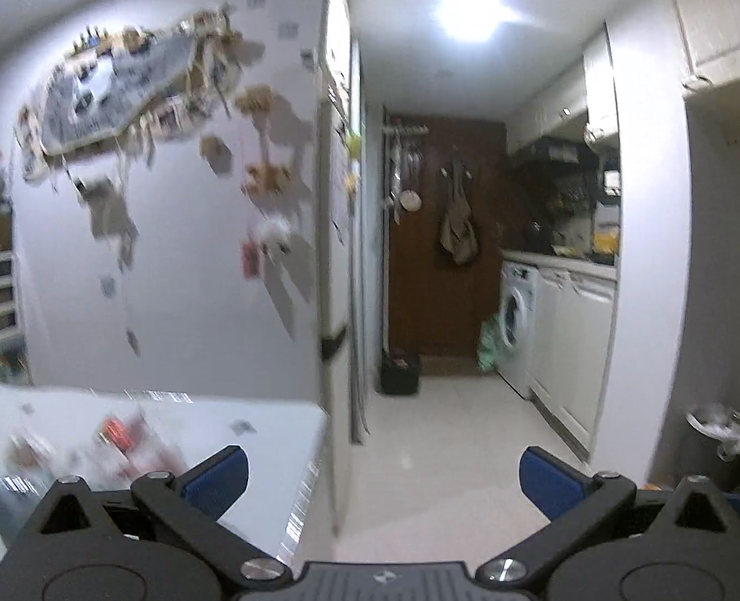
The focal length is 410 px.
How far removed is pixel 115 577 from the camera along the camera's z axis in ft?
0.151

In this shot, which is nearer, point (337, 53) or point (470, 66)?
point (337, 53)

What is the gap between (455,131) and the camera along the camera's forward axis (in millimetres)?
3092

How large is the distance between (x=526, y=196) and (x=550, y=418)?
6.073 ft

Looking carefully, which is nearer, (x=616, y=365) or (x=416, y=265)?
(x=616, y=365)

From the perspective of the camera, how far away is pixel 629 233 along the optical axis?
1314mm

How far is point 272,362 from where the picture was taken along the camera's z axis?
113.3cm

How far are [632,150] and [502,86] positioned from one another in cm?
134.1

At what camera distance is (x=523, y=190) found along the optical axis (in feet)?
10.254

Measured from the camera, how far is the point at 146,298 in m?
1.119

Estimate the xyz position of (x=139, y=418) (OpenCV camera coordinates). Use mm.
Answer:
(-303, 143, 459)

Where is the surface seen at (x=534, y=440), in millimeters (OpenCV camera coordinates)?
(866, 720, 1943)

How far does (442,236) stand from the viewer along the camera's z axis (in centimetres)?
316.3

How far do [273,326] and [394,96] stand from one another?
219.3 centimetres

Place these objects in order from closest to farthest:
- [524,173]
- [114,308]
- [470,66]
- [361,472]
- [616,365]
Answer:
1. [114,308]
2. [616,365]
3. [361,472]
4. [470,66]
5. [524,173]

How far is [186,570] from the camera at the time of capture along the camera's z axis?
0.052 m

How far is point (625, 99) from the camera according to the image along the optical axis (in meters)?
1.238

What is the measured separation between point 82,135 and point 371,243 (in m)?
2.118

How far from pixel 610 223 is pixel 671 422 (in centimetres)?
156.4

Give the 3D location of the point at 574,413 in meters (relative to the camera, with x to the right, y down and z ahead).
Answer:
(0.997, 0.526, 1.766)

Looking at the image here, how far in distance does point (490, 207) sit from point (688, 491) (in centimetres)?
331.4

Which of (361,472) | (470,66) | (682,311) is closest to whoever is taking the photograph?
(682,311)
